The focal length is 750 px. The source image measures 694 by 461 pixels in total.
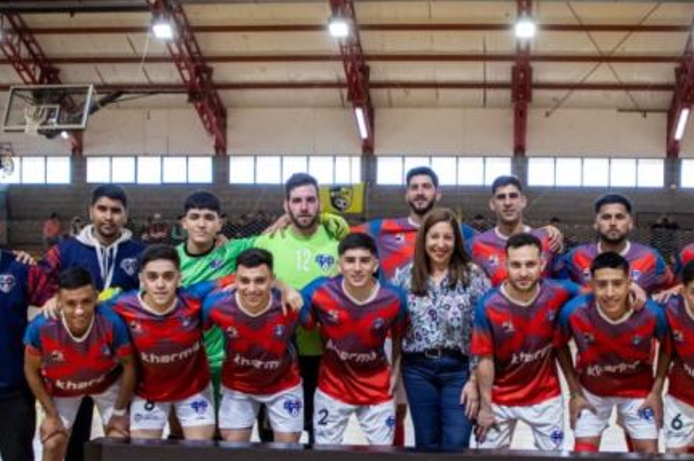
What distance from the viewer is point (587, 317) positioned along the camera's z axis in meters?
4.04

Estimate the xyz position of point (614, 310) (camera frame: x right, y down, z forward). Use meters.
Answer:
(1.44, 0.43, 3.97)

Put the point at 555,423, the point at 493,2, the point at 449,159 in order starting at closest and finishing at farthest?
the point at 555,423, the point at 493,2, the point at 449,159

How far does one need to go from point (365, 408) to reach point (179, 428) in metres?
1.25

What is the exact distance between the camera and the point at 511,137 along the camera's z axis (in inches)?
887

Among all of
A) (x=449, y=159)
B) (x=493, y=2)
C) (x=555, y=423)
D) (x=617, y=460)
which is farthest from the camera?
(x=449, y=159)

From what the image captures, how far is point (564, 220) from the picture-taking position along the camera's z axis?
22419 millimetres

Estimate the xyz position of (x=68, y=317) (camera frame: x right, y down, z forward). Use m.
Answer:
(-1.51, 0.48, 4.09)

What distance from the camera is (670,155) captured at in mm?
21974

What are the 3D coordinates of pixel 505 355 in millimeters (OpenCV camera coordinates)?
(892, 707, 4150)

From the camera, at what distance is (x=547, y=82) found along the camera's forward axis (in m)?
21.6

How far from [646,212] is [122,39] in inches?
619

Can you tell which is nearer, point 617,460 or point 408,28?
point 617,460

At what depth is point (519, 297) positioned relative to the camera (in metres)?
4.12

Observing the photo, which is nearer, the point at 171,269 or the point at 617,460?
the point at 617,460

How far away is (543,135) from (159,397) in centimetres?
1984

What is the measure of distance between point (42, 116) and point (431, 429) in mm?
15947

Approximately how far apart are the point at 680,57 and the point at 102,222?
19227mm

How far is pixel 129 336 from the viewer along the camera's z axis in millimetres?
4181

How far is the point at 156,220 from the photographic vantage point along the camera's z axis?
890 inches

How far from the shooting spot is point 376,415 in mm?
4225

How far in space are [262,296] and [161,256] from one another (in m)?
0.59

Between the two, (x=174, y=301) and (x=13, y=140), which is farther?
(x=13, y=140)
